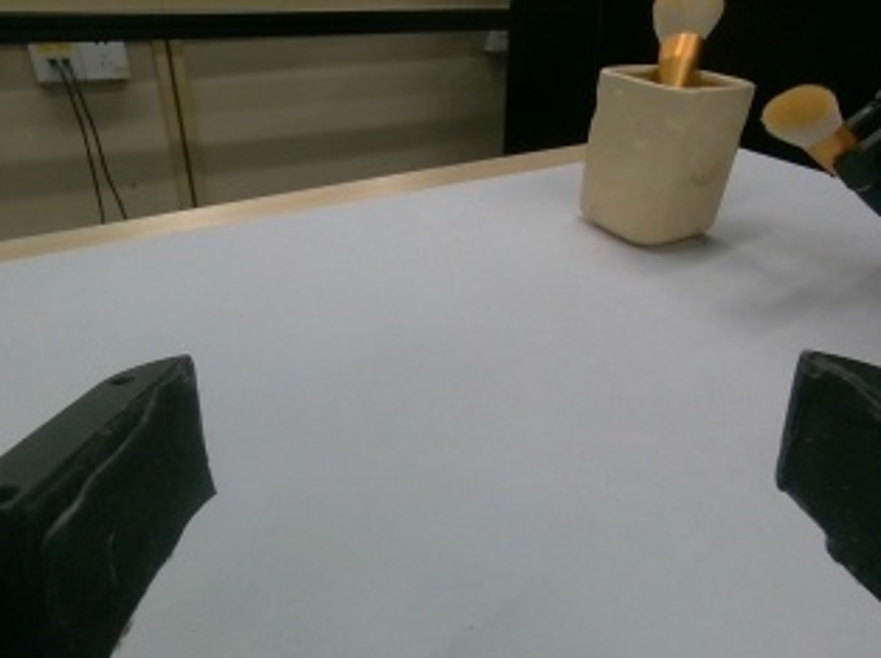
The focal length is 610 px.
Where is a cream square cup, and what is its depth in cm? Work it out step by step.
Pixel: (665, 133)
Edge pixels: (644, 245), (676, 88)
Span in the image = √((676 − 644)² + (245 − 88)²) = 160 px
Actual span ≈ 10.3 cm
Distance = focal length × actual span / span in the image = 610 × 10.3 / 160 = 39.3 cm
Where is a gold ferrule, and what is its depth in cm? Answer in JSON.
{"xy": [682, 46], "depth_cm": 39.7}
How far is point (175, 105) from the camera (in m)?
1.366
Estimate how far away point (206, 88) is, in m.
1.391
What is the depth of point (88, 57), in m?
1.208
